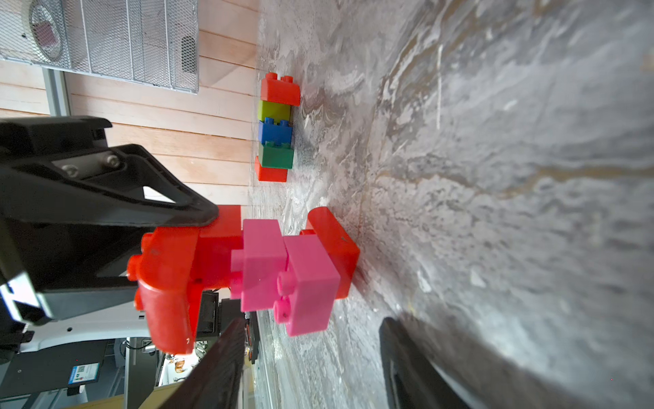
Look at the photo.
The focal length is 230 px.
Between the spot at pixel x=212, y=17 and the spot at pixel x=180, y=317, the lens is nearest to the spot at pixel x=180, y=317.
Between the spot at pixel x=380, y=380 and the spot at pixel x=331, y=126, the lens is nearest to the spot at pixel x=380, y=380.
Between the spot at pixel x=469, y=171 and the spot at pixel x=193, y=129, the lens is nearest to the spot at pixel x=469, y=171.
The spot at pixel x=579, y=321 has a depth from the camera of 5 centimetres.
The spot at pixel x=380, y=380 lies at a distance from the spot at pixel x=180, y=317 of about 9 centimetres.
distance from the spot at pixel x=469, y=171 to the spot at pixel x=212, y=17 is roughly 70 centimetres
